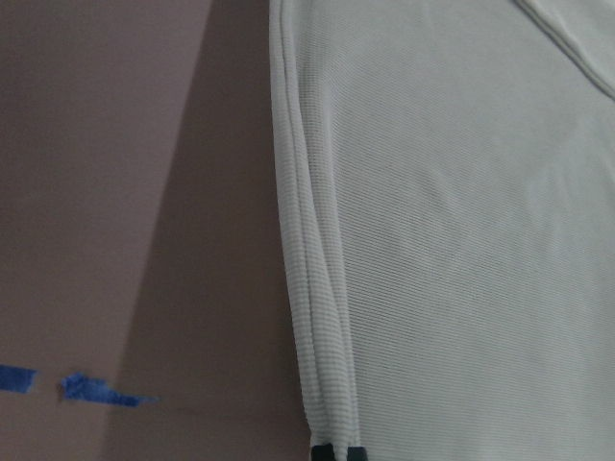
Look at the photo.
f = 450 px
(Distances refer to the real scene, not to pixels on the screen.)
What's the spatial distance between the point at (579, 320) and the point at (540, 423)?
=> 88 millimetres
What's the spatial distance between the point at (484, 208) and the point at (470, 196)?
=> 15 millimetres
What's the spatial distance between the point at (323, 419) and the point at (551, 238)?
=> 261 millimetres
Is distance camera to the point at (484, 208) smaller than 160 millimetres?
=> No
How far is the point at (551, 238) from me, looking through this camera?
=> 343 millimetres
